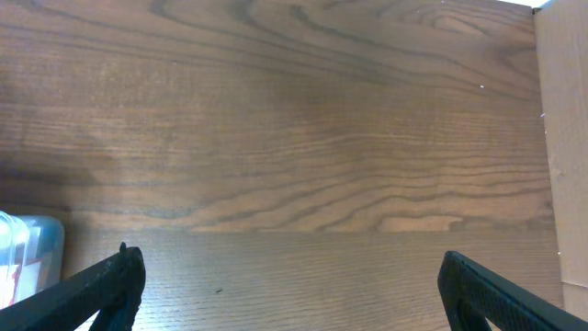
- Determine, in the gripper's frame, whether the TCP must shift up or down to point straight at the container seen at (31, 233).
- down
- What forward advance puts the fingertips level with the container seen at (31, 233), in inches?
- 4.9 inches
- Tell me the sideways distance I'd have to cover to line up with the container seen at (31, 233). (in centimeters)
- 21.5 centimeters to the left
